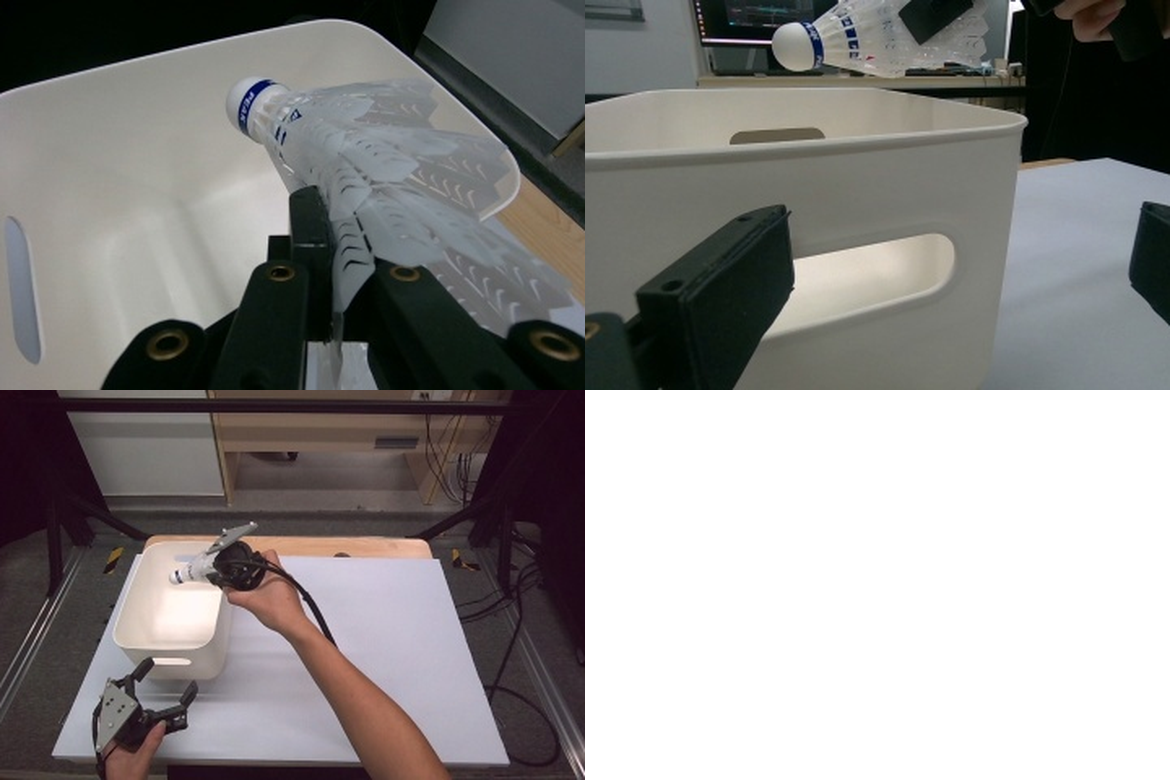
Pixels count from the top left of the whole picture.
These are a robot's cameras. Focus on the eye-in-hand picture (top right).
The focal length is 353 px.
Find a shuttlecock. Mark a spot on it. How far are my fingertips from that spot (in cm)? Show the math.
Where the fingertips would meet: at (955, 214), depth ≈ 11.2 cm
Shuttlecock: at (871, 41), depth ≈ 21.4 cm
Ahead = object depth − fingertip depth = 21.4 − 11.2 = 10.2 cm
Right of the fingertips ≈ -4.1 cm
Down from the fingertips ≈ -10.0 cm
Total distance = √(ahead² + right² + down²) = √(10.2² + (-4.1)² + (-10.0)²) = 14.9 cm
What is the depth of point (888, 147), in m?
0.109
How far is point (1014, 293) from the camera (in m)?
0.277
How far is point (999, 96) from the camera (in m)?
1.577
